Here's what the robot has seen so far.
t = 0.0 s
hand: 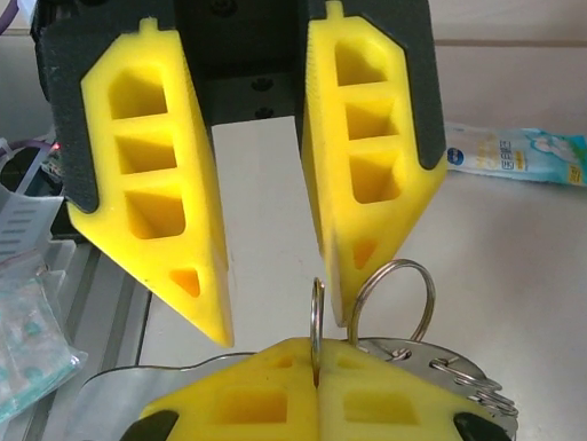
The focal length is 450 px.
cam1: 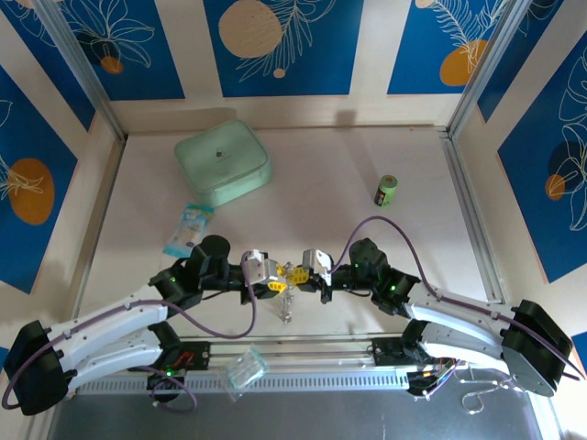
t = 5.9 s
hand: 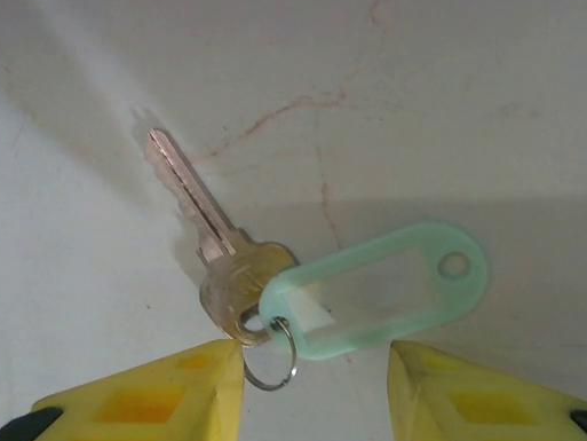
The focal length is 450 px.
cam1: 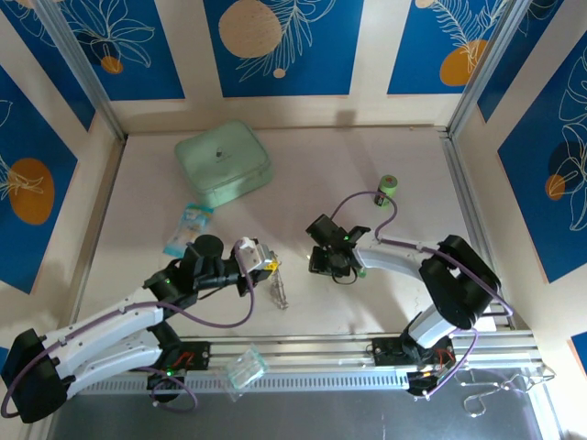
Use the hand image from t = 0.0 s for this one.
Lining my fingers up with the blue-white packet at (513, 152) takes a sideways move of 19 cm right.
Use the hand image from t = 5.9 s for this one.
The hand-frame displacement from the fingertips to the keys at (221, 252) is 2 cm left, 2 cm up and 2 cm forward.
